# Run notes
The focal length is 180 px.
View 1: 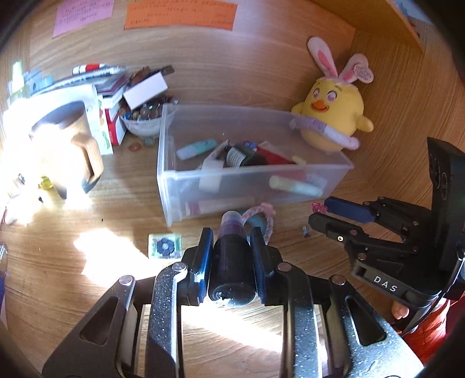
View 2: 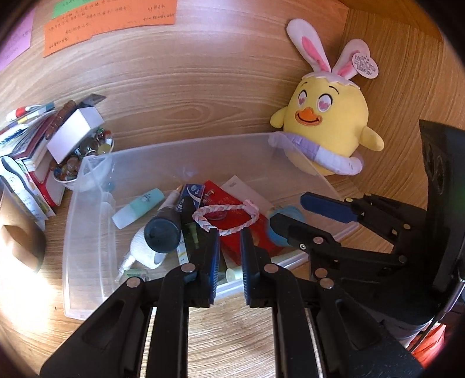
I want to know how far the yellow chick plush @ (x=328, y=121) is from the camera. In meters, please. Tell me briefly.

I'd say 0.213 m.

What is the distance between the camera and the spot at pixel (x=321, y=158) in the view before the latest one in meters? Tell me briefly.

Close to 0.279 m.

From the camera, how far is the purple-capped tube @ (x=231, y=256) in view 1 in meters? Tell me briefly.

Around 0.095 m.

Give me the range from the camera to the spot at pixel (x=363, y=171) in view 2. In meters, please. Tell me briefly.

Depth: 0.279 m.

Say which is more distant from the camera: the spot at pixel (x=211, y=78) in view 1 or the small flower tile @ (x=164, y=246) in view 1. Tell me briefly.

That would be the spot at pixel (x=211, y=78) in view 1.

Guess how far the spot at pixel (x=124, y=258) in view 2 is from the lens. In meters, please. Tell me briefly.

0.147 m from the camera.

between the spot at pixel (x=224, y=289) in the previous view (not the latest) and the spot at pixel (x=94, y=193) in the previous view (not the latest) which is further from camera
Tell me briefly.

Looks like the spot at pixel (x=94, y=193) in the previous view (not the latest).

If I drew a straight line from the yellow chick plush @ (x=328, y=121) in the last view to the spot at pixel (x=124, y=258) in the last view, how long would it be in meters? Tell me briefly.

About 0.300 m, straight-line.

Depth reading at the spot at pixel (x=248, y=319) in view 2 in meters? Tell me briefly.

About 0.139 m.

